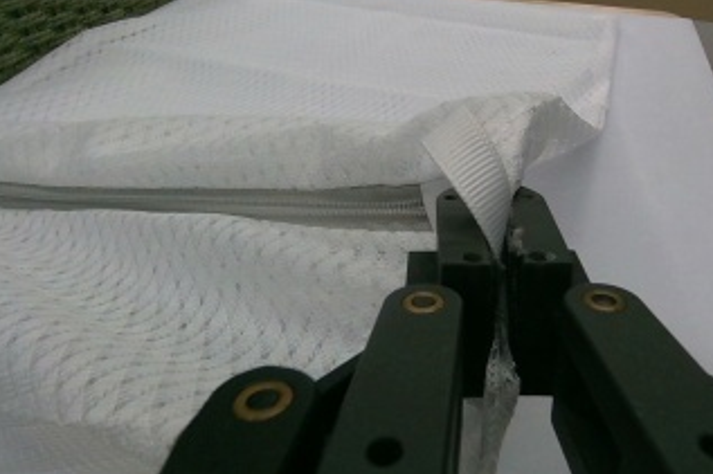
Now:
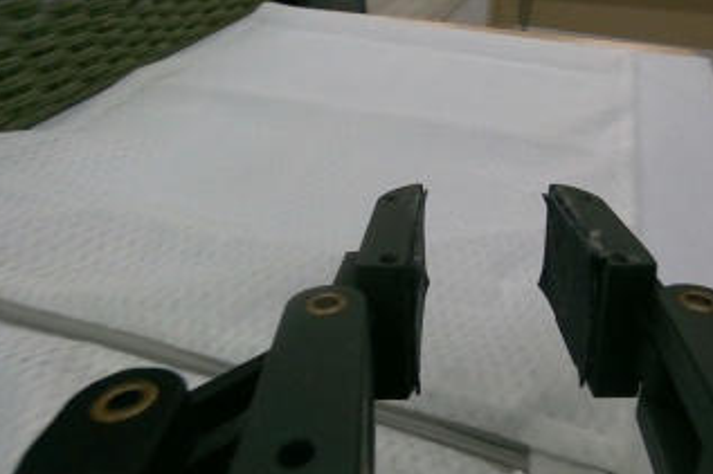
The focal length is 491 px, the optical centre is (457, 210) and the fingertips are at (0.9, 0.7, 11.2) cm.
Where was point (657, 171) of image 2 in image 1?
[641, 136]
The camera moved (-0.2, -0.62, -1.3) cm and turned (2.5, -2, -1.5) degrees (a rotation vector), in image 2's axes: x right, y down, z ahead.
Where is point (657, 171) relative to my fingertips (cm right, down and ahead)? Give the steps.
In image 1: (641, 136)
Lens distortion: small, but the parallax is too slight for a reliable depth
Depth by eye ≈ 30.7 cm
Right of the camera = (x - centre x) · depth / focal length = (657 - 457) · 30.7 / 491 = 12.5 cm
Down from the camera = (y - centre y) · depth / focal length = (171 - 210) · 30.7 / 491 = -2.4 cm
From the fingertips = (right, down, depth) - fingertips = (12.5, -2.4, 30.7) - (0.9, 0.7, 11.2) = (11.6, -3.1, 19.5) cm
If I closed now, would that point be between the fingertips? no
